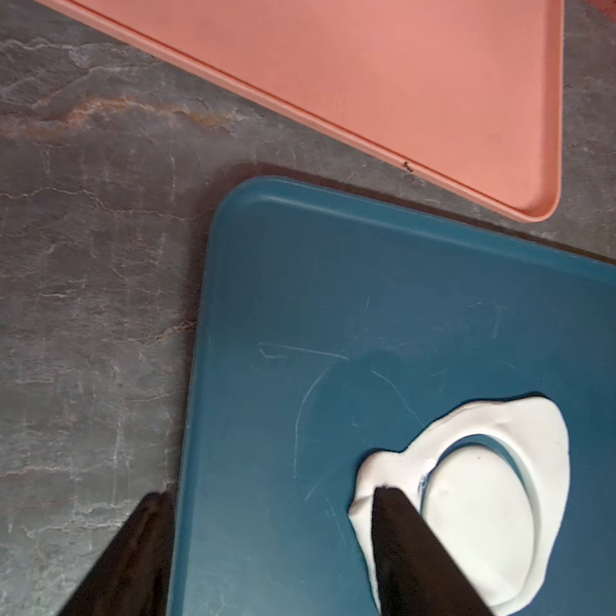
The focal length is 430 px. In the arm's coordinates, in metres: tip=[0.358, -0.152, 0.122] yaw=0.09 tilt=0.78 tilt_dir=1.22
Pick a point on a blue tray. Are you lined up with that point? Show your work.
Blue tray: at (377, 314)
Spot straight below the gripper: (181, 439)
Gap right in the picture ~ 0.108 m
Gap up in the picture ~ 0.058 m
Picture right, in the arm's axes = (cos(yaw), sin(yaw)) = (cos(0.09), sin(0.09)) = (0.996, 0.090)
Picture up, in the arm's axes = (-sin(yaw), cos(yaw)) = (-0.090, 0.996)
Move = gap right * picture right + gap up * picture up = 0.108 * (0.996, 0.090) + 0.058 * (-0.090, 0.996) = (0.102, 0.067) m
New position = tip + move = (0.358, -0.152) + (0.102, 0.067) = (0.460, -0.085) m
Distance to move = sqrt(0.102**2 + 0.067**2) = 0.122 m
Lined up (within 0.02 m)? 0.122 >= 0.02, so no
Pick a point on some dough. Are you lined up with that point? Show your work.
Dough: at (526, 425)
Spot straight below the gripper: (181, 439)
Gap right in the picture ~ 0.211 m
Gap up in the picture ~ -0.003 m
Picture right, in the arm's axes = (cos(yaw), sin(yaw)) = (cos(0.09), sin(0.09)) = (0.996, 0.090)
Picture up, in the arm's axes = (-sin(yaw), cos(yaw)) = (-0.090, 0.996)
Move = gap right * picture right + gap up * picture up = 0.211 * (0.996, 0.090) + (-0.003) * (-0.090, 0.996) = (0.210, 0.016) m
New position = tip + move = (0.358, -0.152) + (0.210, 0.016) = (0.568, -0.136) m
Distance to move = sqrt(0.210**2 + 0.016**2) = 0.211 m
Lined up (within 0.02 m)? 0.211 >= 0.02, so no
